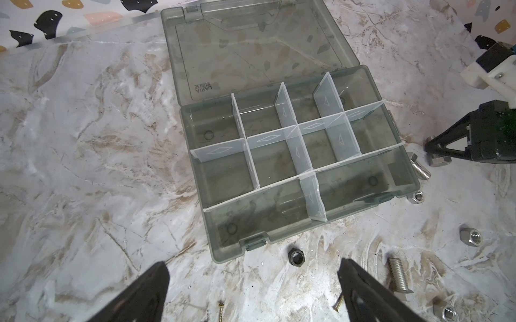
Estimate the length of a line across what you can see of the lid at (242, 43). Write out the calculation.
Physical size ≈ 32.1 cm
Opposite edges: (170, 58), (336, 24)
Apparent size = √((336 − 170)² + (58 − 24)²) = 169 px
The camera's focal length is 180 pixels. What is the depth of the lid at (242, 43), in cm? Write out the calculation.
Distance = focal length × physical size / apparent size = 180 × 32.1 / 169 = 34.2 cm
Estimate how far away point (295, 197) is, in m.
0.286
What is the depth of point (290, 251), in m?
0.266
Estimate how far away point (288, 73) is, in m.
0.331
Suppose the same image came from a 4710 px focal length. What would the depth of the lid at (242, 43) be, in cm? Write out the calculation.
Distance = focal length × physical size / apparent size = 4710 × 32.1 / 169 = 894.6 cm
